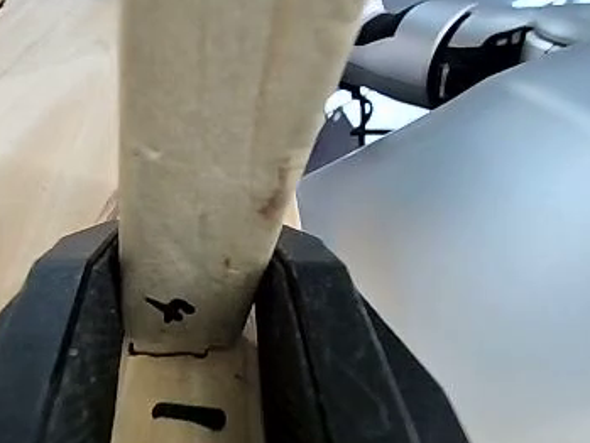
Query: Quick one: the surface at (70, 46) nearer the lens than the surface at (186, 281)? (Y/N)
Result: N
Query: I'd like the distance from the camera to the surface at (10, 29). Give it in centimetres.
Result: 23.6 cm
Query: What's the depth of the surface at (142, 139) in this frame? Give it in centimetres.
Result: 6.0 cm
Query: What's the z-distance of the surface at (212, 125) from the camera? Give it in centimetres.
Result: 6.0 cm
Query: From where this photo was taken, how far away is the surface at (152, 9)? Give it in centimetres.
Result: 5.1 cm
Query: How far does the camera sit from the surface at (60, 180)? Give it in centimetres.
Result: 13.2 cm
